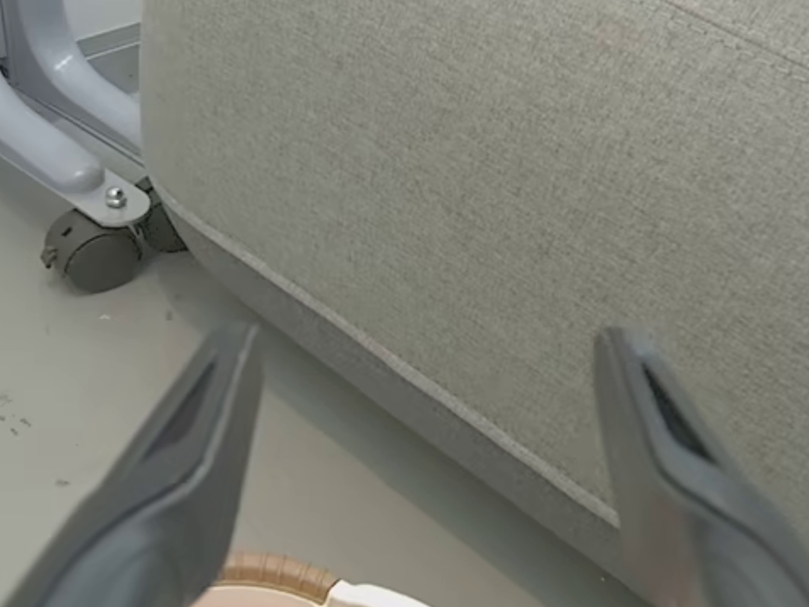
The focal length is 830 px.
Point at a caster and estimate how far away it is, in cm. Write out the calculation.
Pixel: (90, 251)
Edges: (45, 240), (137, 271)
Size in the image = √((137 − 45)² + (271 − 240)²) = 97 px
True size ≈ 6.4 cm
Distance from the camera = focal length × true size / size in the image = 830 × 6.4 / 97 = 54.8 cm
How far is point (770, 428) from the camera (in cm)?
31.1
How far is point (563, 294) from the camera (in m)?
0.342
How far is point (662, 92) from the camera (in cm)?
29.8
